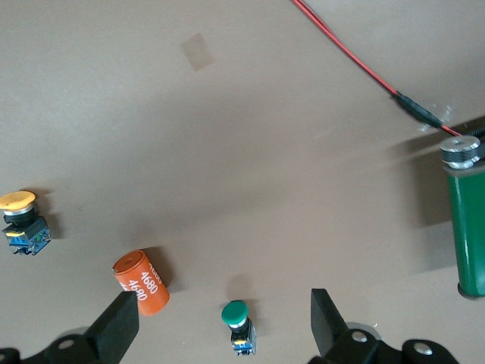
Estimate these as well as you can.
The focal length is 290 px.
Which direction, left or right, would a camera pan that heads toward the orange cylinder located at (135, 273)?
left
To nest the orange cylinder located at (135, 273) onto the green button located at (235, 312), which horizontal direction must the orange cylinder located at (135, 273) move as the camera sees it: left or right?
right
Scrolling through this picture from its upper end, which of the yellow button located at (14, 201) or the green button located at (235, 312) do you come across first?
the yellow button
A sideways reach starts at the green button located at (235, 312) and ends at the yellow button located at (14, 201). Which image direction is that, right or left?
left
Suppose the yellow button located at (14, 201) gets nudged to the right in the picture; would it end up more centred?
yes
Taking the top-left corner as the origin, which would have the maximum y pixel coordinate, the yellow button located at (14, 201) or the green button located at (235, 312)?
the green button
